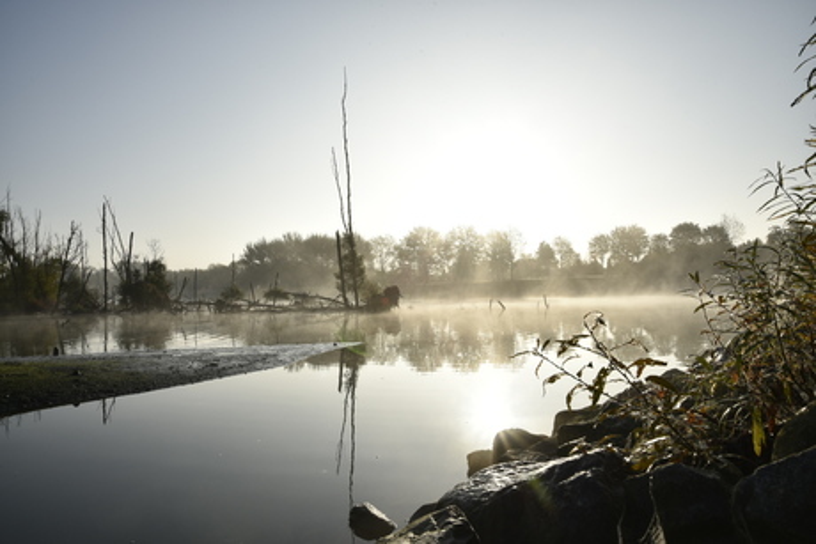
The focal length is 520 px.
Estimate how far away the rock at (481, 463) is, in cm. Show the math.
Endpoints: (472, 451), (472, 475)
Physical size ≈ 24.4 cm
Apparent size = 475 − 451 = 24 px
Distance from the camera = focal length × physical size ÷ apparent size = 520 × 24.4 ÷ 24 = 528.7 cm
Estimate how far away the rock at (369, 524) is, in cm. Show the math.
Endpoints: (348, 525), (397, 525)
Physical size ≈ 36.2 cm
Apparent size = 397 − 348 = 49 px
Distance from the camera = focal length × physical size ÷ apparent size = 520 × 36.2 ÷ 49 = 384.2 cm
